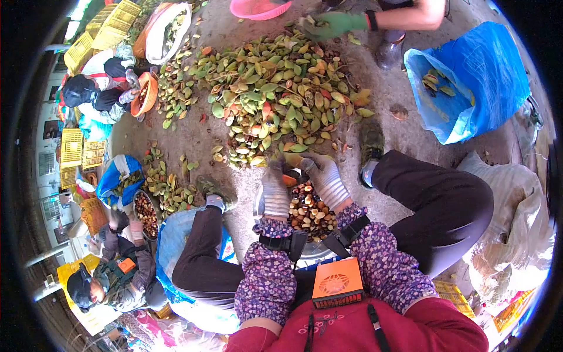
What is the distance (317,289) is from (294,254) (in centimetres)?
11.0

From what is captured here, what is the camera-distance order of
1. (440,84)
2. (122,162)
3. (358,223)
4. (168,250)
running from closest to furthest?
(358,223)
(440,84)
(168,250)
(122,162)

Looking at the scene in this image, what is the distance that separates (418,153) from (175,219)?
1075 mm

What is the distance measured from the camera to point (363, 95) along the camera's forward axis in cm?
56.1

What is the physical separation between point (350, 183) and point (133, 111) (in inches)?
54.38

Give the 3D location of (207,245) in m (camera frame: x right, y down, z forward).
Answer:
(-0.248, 0.191, 0.506)

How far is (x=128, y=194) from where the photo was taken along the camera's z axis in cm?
92.0

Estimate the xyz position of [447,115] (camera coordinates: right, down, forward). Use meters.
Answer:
(0.618, -0.264, 0.445)

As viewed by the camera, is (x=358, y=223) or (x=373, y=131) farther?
(x=373, y=131)

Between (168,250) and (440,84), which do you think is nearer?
(440,84)

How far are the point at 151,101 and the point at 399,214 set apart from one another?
4.808ft

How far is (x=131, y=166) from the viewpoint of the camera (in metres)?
0.88

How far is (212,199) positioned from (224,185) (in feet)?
0.33

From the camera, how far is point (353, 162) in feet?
2.05

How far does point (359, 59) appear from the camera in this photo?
0.54 metres

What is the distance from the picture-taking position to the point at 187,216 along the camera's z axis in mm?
756

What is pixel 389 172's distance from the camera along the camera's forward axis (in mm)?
417

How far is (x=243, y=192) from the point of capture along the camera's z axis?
2.523ft

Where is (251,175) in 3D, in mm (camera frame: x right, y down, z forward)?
(-144, -37, 737)

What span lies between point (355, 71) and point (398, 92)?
185 mm

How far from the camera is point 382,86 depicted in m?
0.54

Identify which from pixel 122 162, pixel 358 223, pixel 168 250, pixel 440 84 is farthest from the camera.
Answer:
pixel 122 162

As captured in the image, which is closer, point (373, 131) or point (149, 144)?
point (373, 131)
